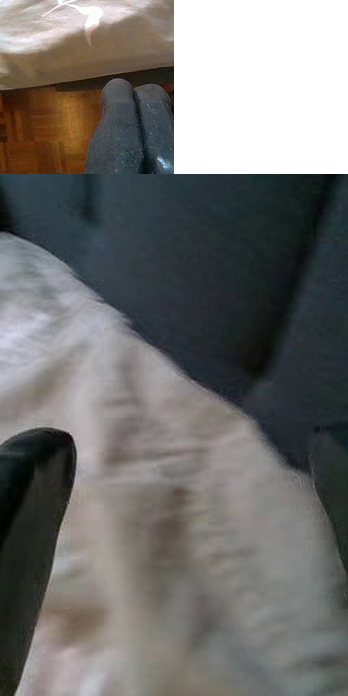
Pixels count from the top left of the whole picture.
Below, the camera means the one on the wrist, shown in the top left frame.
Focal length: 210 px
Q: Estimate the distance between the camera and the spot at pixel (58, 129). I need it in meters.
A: 0.837
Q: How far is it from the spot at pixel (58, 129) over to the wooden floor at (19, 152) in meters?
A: 0.211
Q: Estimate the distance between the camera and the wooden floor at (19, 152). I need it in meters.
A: 0.912
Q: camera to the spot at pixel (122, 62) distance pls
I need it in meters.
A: 0.319
